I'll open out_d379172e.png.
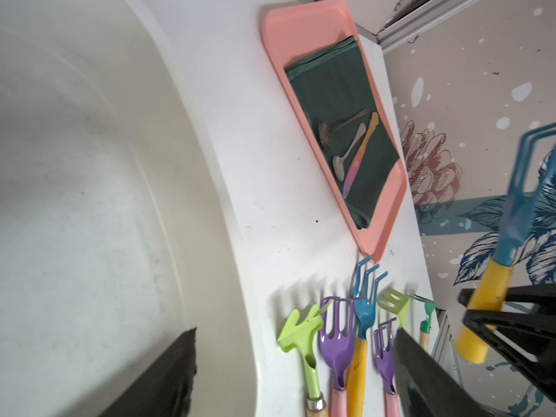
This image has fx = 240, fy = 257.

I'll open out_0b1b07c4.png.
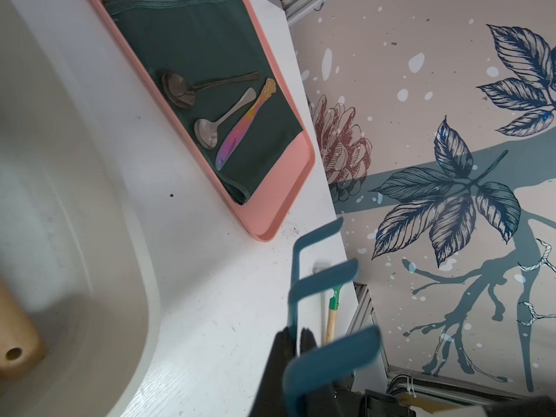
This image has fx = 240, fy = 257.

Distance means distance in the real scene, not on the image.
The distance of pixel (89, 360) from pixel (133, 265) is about 7 centimetres.
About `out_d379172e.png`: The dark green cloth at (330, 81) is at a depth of 37 centimetres.
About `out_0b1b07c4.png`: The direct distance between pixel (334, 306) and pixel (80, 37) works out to 50 centimetres.
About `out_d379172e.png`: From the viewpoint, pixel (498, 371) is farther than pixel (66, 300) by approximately 48 centimetres.
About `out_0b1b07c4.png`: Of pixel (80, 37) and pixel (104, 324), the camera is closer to pixel (104, 324).
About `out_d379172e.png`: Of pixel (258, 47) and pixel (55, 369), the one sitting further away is pixel (258, 47).
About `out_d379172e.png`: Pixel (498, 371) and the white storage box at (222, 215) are 91 centimetres apart.
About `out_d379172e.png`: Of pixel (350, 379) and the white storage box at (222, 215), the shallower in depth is the white storage box at (222, 215).
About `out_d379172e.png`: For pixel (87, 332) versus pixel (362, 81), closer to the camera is pixel (87, 332).
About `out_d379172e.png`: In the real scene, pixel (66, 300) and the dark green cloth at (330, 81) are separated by 38 centimetres, point to point.
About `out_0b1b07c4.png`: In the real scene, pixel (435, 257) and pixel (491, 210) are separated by 16 centimetres, point to point.
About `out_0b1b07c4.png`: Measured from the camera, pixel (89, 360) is 18 centimetres away.
